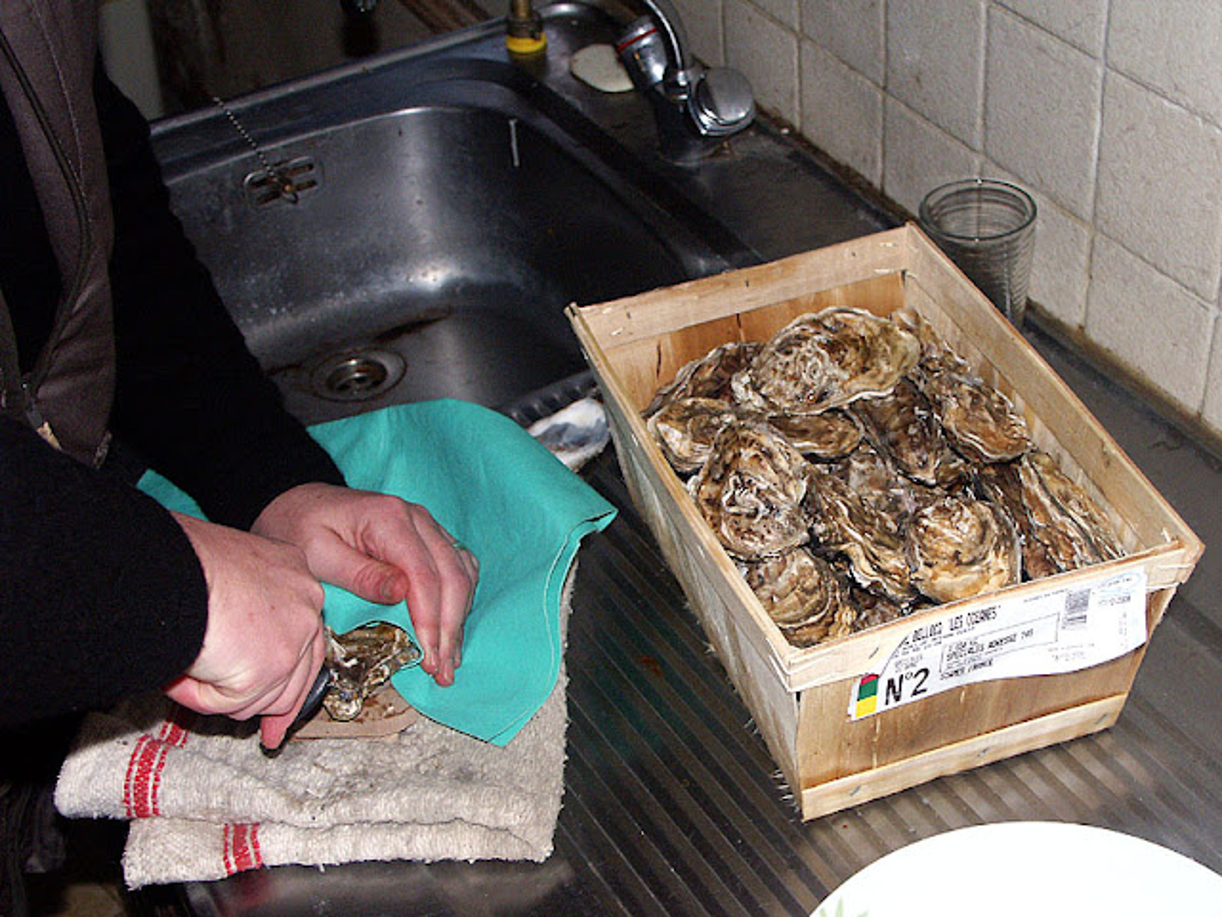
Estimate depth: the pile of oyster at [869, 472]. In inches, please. About 44.7 inches.
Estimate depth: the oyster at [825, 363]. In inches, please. About 45.6 inches.
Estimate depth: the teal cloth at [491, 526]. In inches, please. About 48.5 inches.
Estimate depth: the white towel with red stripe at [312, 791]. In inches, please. About 43.5 inches.
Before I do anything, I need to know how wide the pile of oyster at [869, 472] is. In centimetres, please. About 19.7 centimetres.
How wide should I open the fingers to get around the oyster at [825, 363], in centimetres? 5.7 centimetres or so.
